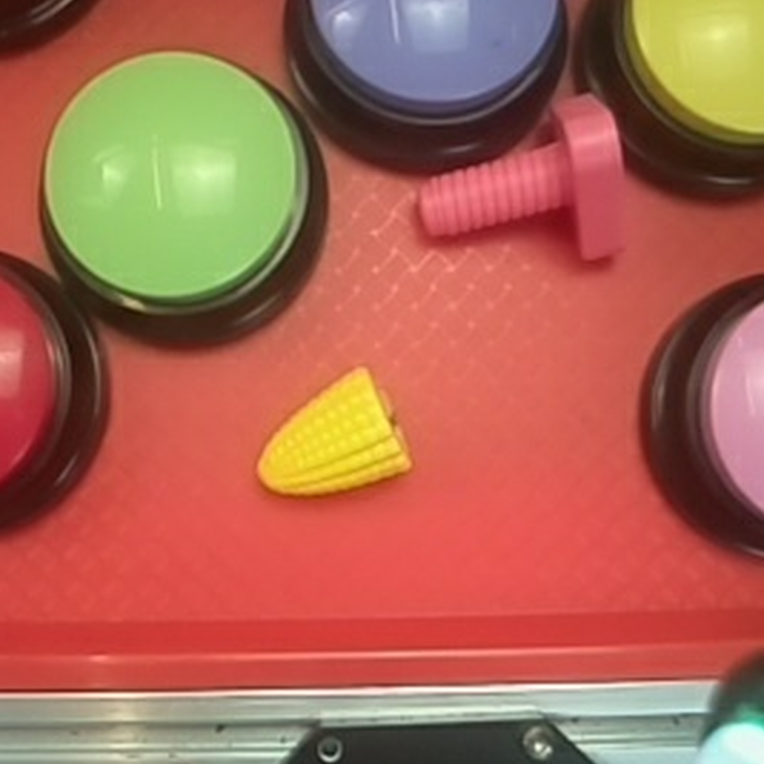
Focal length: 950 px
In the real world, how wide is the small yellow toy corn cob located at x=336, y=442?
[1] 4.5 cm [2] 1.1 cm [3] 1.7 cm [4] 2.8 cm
[4]
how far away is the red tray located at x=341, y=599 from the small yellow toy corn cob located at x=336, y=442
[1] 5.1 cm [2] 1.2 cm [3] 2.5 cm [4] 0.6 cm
[1]
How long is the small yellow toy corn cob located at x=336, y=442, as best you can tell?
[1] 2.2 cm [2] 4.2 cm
[2]
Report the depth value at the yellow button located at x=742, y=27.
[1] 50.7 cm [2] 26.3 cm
[2]
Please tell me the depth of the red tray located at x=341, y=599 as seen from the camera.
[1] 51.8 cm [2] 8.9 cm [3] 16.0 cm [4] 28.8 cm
[4]
